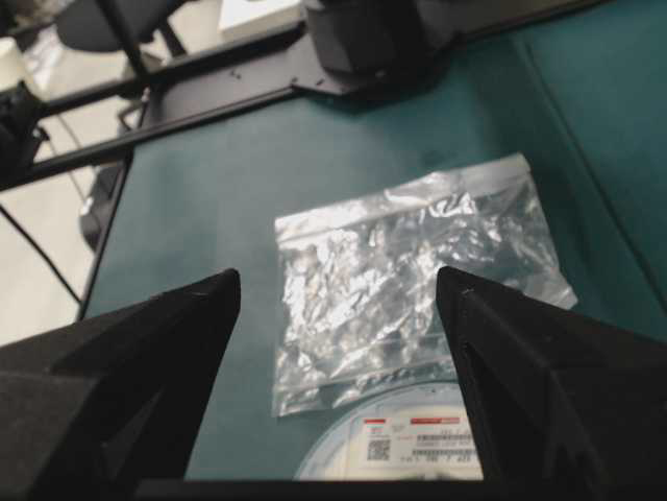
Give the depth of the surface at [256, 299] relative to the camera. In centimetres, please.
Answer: 55.9
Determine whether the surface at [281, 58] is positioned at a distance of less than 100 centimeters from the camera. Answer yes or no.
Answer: yes
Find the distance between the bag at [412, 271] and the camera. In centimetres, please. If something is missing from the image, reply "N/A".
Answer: 52.0
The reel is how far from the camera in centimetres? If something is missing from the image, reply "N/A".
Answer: 42.2
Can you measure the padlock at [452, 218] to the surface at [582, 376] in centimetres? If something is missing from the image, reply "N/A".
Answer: N/A
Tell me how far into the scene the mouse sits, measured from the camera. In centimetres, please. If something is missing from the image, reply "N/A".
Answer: N/A
